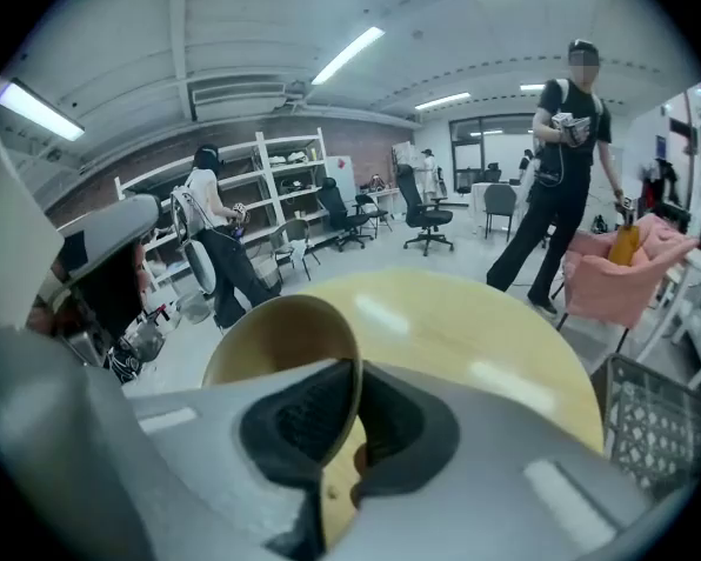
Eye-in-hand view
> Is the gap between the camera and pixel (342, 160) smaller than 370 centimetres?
Yes
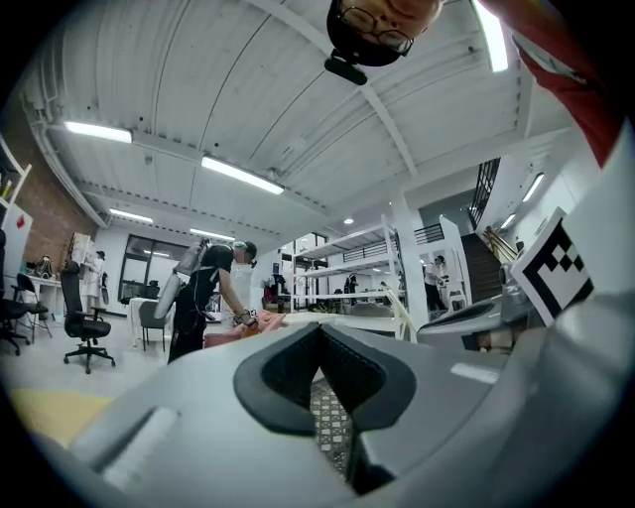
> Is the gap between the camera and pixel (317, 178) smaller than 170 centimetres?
No
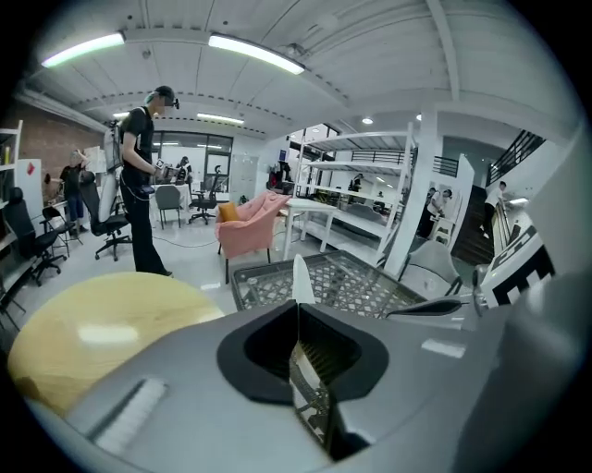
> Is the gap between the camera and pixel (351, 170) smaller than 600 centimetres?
Yes
